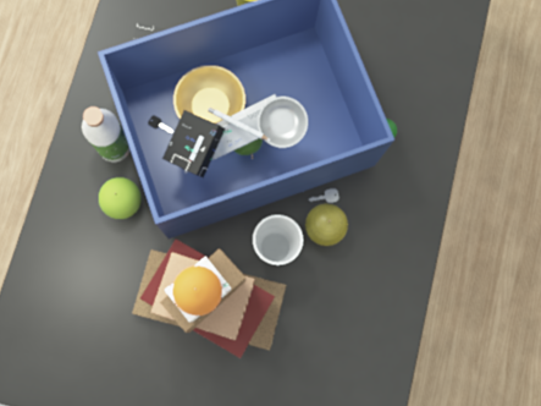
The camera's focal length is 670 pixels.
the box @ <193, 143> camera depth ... 1.09 m
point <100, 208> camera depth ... 1.20 m
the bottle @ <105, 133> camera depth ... 1.08 m
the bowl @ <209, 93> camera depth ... 1.24 m
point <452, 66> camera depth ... 1.27 m
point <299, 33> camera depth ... 1.27 m
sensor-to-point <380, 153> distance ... 1.13 m
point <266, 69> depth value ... 1.26 m
